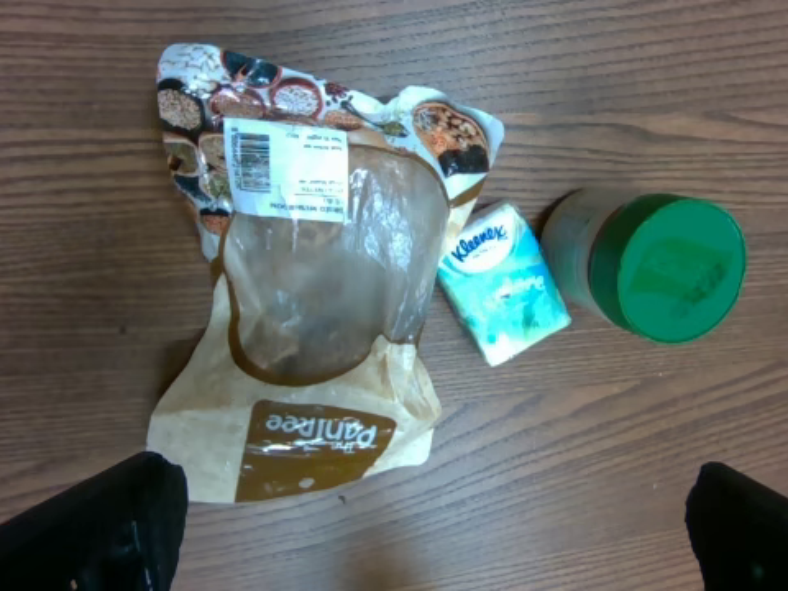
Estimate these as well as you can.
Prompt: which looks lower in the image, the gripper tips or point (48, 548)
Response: point (48, 548)

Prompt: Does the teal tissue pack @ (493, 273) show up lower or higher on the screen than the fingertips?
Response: higher

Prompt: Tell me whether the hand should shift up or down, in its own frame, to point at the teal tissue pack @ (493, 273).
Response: down

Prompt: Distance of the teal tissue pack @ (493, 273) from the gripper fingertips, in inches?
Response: 7.4 in

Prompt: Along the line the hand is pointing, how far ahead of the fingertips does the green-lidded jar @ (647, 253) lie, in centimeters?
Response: 14.3 cm

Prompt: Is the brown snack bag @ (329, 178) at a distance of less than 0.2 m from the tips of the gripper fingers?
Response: yes

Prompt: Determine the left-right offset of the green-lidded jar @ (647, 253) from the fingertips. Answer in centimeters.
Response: right by 9.3 cm

